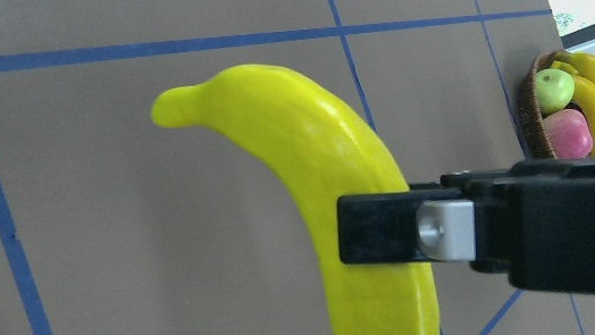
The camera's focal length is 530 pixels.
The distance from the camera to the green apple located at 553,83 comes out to 33 inches.
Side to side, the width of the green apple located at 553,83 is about 2 inches.
